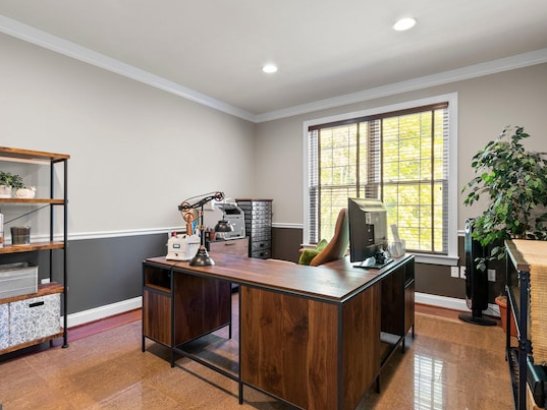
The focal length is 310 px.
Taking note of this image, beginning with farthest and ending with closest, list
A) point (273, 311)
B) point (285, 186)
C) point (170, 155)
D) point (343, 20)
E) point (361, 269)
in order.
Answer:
point (285, 186) → point (170, 155) → point (343, 20) → point (361, 269) → point (273, 311)

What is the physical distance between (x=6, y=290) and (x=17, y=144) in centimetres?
125

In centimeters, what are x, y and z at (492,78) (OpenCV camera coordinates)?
(236, -136, 348)

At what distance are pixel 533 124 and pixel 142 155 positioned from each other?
4207 millimetres

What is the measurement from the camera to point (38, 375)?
211 centimetres

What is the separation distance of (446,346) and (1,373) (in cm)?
354

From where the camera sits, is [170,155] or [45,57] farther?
[170,155]

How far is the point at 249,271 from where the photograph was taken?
209 centimetres

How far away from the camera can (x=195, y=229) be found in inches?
101

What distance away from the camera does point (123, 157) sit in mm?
3371

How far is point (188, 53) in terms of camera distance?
3117 mm

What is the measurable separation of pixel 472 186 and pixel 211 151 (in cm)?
331

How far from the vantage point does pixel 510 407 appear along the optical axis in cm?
191

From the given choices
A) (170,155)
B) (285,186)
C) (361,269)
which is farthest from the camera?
(285,186)

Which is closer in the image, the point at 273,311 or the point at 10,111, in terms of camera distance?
the point at 273,311

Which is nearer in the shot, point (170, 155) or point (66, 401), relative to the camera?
point (66, 401)

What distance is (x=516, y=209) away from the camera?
2.91m

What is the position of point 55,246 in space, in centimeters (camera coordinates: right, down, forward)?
(-187, 36, 252)

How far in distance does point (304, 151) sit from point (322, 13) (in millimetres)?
2347

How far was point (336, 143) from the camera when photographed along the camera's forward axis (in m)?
4.51

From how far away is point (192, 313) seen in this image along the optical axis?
8.14 feet

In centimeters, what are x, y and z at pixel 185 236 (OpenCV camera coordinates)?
(-71, 25, 244)

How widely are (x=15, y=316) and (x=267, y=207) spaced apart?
3.39 m
